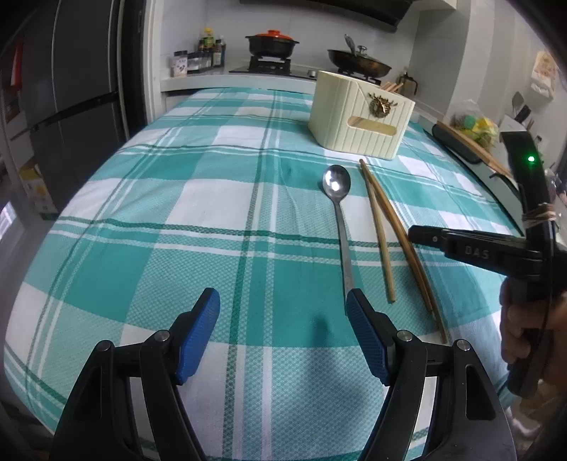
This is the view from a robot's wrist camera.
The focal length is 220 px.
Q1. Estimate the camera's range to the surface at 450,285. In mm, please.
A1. 171

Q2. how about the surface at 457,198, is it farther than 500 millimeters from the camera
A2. No

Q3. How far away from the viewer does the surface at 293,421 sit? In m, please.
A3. 0.091

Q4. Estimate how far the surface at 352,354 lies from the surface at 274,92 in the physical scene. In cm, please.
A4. 75.0

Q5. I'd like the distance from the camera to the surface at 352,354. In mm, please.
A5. 124

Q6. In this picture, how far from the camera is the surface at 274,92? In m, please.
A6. 0.621

